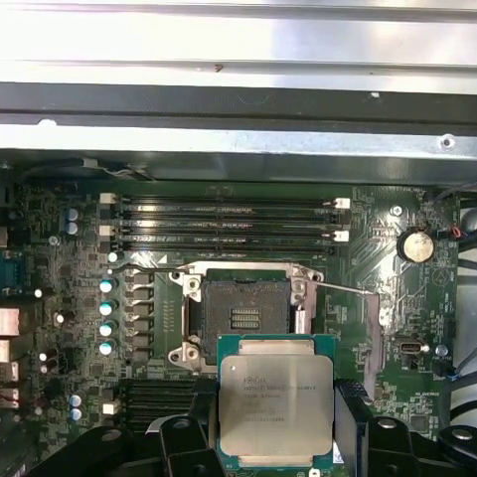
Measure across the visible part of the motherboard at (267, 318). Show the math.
Real size ≈ 28.8 cm
Edges: (10, 318), (454, 318)
Size in the image = 454 - 10 = 444 px
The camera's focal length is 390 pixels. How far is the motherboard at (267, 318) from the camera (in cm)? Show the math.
Depth = focal length * real size / size in the image = 390 * 28.8 / 444 = 25.3 cm
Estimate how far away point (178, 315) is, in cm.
26.7
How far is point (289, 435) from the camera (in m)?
0.139
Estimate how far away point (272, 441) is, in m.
0.139
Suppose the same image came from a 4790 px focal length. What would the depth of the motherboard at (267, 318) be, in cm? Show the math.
Depth = focal length * real size / size in the image = 4790 * 28.8 / 444 = 310.7 cm
